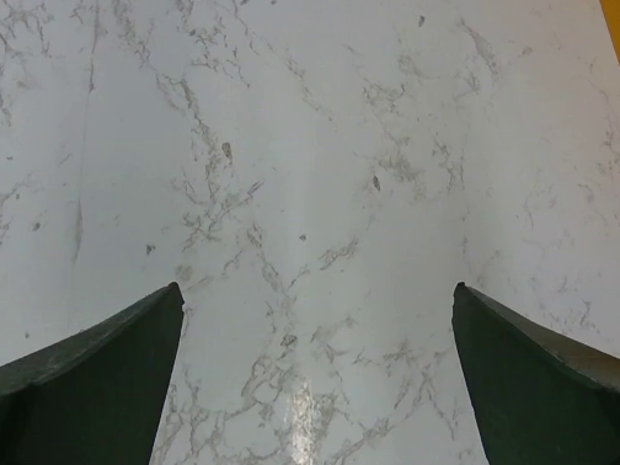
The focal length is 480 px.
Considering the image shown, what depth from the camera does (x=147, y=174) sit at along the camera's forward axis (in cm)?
38.4

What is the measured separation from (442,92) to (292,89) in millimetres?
141

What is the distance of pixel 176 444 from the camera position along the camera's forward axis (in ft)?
1.127

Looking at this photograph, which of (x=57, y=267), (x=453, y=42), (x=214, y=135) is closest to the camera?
(x=57, y=267)

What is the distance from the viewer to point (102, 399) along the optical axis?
9.7cm

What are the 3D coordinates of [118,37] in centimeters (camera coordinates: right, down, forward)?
(-16.2, -16.5, 40.7)

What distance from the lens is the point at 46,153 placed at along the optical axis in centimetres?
37.6

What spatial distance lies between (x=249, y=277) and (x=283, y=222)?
0.173 ft

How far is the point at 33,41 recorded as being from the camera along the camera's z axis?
39.5cm

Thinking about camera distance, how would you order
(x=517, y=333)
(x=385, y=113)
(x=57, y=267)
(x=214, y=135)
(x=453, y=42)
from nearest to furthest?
(x=517, y=333) < (x=57, y=267) < (x=214, y=135) < (x=385, y=113) < (x=453, y=42)

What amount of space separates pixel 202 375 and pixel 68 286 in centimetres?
11.9

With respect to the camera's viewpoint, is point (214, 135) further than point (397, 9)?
No

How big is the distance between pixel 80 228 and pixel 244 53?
0.200m

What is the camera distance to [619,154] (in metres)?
0.459

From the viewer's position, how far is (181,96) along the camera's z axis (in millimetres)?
403

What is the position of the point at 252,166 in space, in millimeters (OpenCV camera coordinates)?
(-47, -54, 399)

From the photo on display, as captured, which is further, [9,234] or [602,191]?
[602,191]

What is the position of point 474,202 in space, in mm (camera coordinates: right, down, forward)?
(146, -27, 423)

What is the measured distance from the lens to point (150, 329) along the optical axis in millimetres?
125

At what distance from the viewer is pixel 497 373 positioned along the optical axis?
111mm

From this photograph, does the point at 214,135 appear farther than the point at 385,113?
No

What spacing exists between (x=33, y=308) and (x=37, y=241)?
49 millimetres

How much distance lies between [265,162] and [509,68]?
26.1 centimetres
